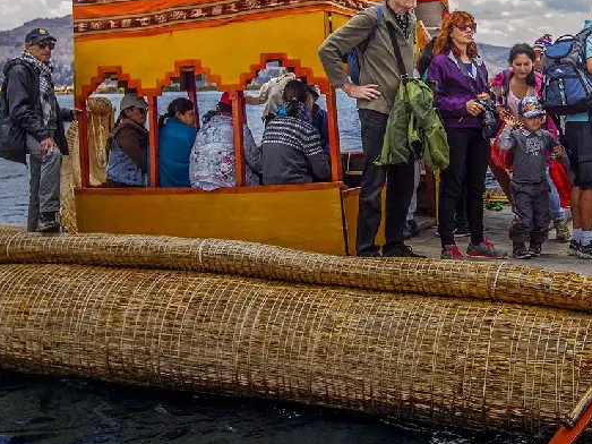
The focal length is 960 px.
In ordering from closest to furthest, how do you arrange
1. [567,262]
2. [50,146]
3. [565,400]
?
[565,400]
[567,262]
[50,146]

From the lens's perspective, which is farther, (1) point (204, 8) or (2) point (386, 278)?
(1) point (204, 8)

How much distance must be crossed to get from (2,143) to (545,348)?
5.57 metres

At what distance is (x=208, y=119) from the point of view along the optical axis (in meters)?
8.78

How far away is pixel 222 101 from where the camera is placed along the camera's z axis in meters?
8.62

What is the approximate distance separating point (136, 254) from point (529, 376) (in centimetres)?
331

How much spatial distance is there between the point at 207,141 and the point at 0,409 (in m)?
2.78

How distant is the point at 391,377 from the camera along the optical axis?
20.4ft

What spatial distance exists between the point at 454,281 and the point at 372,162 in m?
1.49

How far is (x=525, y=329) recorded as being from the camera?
5870mm

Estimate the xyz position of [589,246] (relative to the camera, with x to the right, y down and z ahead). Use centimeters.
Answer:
(248, 21, 796)

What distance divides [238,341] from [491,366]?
185cm

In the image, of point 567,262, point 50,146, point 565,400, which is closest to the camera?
point 565,400

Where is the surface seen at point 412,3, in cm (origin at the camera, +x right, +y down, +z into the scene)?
(90, -169, 736)

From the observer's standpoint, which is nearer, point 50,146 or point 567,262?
point 567,262

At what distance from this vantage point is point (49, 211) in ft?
30.0

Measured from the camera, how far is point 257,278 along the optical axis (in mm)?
7125

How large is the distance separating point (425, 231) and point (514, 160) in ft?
4.64

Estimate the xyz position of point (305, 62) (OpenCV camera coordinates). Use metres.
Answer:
(0.08, -1.32, 7.94)

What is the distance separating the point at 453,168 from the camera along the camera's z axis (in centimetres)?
798

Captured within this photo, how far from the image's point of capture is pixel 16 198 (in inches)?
1096

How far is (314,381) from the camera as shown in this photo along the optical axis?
6495 millimetres

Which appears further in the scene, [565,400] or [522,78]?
[522,78]
